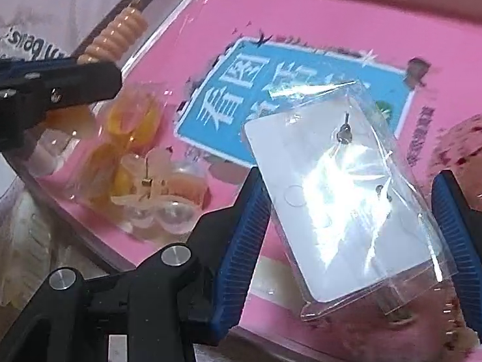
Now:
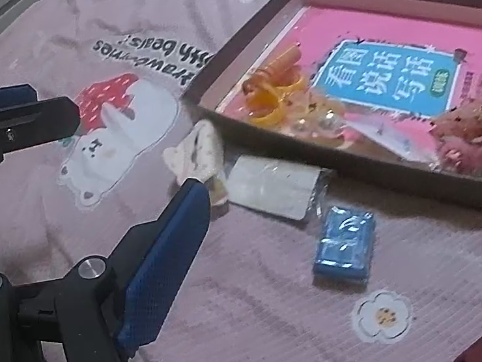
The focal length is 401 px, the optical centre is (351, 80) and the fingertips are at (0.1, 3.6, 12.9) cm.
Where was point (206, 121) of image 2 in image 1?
[26, 194]
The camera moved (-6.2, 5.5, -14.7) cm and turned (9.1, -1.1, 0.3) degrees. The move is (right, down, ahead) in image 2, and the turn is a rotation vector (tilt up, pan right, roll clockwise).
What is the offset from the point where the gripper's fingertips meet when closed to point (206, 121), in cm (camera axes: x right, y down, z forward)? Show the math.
Match in image 1: (26, 194)
Lens distortion: too large to triangulate
Depth by eye ≈ 29.9 cm
Right of the camera ≈ -11.4 cm
Down from the camera ≈ 3.2 cm
Offset = (right, down, depth) - fingertips = (-11.4, 3.2, 29.9) - (0.1, 3.6, 12.9) = (-11.5, -0.4, 17.0) cm
Between the fingers? no
